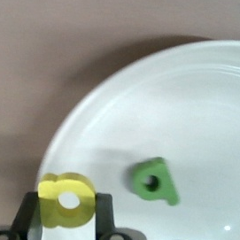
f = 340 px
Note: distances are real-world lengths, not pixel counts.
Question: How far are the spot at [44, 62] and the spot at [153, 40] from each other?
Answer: around 6.3 cm

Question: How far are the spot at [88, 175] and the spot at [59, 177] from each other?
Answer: around 6.4 cm

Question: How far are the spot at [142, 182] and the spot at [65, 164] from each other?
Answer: around 5.0 cm

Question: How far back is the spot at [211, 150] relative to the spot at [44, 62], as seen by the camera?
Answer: around 3.0 cm

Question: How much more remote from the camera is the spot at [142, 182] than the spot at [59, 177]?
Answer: around 6.9 cm

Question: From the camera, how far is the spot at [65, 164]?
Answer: around 20.0 cm

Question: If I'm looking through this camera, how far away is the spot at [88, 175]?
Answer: around 21.2 cm

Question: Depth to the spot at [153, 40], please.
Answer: around 19.2 cm

